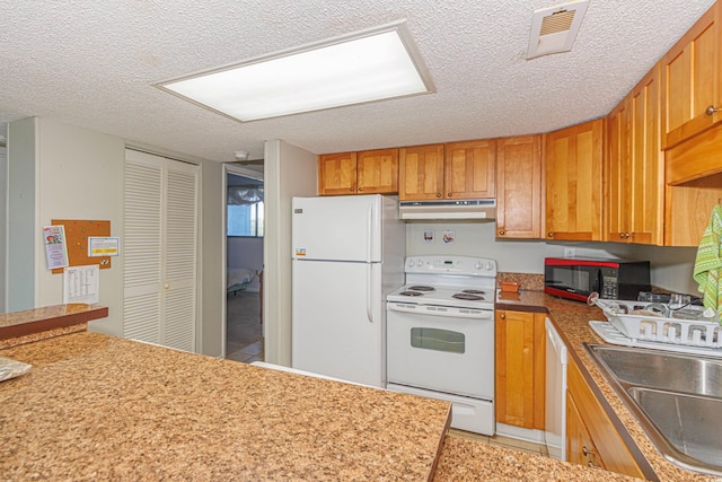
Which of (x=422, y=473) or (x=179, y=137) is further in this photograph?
(x=179, y=137)

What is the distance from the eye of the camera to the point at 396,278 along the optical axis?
291cm

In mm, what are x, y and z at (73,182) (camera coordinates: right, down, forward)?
(-1934, -395, 2248)

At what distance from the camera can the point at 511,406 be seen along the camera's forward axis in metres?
2.30

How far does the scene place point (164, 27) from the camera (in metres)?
1.16

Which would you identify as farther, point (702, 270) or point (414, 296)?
point (414, 296)

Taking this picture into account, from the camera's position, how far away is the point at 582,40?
1.23 m

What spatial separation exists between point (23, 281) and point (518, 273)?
3586mm

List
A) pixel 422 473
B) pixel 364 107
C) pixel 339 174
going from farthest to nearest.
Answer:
pixel 339 174
pixel 364 107
pixel 422 473

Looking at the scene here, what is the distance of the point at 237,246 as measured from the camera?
294 inches

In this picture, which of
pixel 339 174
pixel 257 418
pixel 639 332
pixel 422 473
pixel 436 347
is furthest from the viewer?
pixel 339 174

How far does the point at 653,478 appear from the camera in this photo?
0.72 m

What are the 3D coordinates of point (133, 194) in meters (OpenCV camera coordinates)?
(-1.80, -0.37, 2.65)

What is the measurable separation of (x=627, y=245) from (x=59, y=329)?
3630 millimetres

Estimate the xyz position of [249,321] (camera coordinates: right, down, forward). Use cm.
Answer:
(-180, 130, 542)

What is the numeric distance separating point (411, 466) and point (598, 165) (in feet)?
7.16

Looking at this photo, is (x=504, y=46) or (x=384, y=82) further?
(x=384, y=82)

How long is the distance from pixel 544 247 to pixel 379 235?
1.46 meters

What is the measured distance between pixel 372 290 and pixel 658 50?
1.95 meters

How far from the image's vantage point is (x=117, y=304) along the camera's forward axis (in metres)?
2.53

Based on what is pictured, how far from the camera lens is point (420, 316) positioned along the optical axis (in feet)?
8.27

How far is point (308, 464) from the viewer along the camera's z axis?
0.64 meters

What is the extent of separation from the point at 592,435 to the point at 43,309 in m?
2.32
